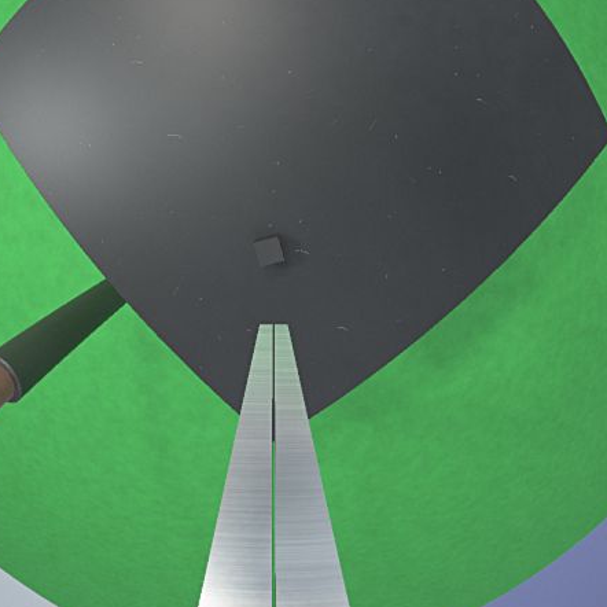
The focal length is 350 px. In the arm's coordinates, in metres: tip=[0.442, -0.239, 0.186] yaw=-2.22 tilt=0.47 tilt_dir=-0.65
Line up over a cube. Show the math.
Cube: pixel (268, 250)
Going straight down, the gripper lands at: (273, 233)
Gap right in the image ≈ -0.006 m
Gap up in the image ≈ -0.016 m
Image right, in the arm's axes = (cos(yaw), sin(yaw)) = (cos(-2.22), sin(-2.22)) = (-0.605, -0.797)
Image up, in the arm's axes = (-sin(yaw), cos(yaw)) = (0.797, -0.605)
Move = gap right · image right + gap up · image up = -0.006 · (-0.605, -0.797) + (-0.016) · (0.797, -0.605) = (-0.009, 0.014) m
New position = tip + move = (0.442, -0.239) + (-0.009, 0.014) = (0.433, -0.225) m
Length of the move = √((-0.009)² + 0.014²) = 0.017 m
Lined up to begin with (within 0.02 m)? 0.017 < 0.02, so yes
